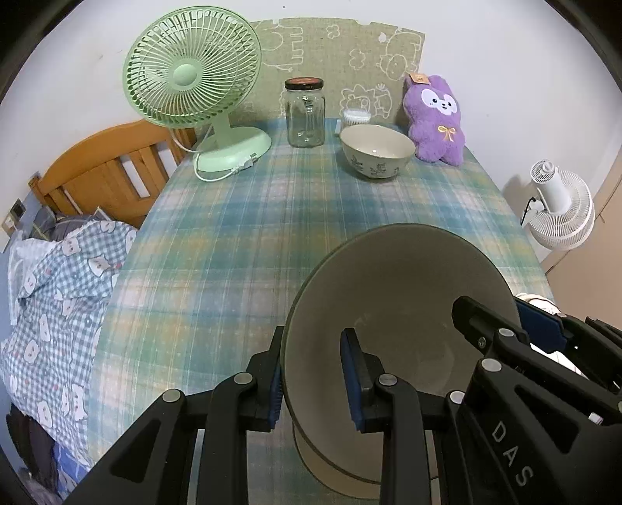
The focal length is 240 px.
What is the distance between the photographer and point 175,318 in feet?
0.81

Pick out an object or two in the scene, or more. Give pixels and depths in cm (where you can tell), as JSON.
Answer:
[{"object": "small bowl", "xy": [377, 150], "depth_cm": 37.7}, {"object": "large bowl", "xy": [400, 311], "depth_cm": 13.7}, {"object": "plaid-clothed desk", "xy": [272, 233], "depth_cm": 31.5}, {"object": "orange wooden headboard", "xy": [97, 171]}, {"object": "plain white wall", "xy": [78, 78]}]

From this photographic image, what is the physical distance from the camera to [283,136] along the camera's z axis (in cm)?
47.2

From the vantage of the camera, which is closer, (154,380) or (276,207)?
(154,380)

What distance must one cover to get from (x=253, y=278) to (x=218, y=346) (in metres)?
0.09

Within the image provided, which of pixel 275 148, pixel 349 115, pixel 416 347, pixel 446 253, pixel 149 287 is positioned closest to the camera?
pixel 446 253

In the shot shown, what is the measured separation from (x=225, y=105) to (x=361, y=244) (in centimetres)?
34.3

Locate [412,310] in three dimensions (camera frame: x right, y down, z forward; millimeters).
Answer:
(61, 24, 136)

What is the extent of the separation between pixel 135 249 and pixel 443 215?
499mm

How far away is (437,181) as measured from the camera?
387 mm

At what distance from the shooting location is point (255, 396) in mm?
70

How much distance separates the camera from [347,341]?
10.5 cm

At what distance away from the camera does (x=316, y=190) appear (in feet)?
1.19

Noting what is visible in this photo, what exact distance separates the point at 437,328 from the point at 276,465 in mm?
188

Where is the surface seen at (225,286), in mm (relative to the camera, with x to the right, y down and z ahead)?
(-105, 18, 272)

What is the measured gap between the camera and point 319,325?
112mm

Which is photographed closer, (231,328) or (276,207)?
(231,328)

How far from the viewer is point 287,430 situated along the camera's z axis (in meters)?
0.19
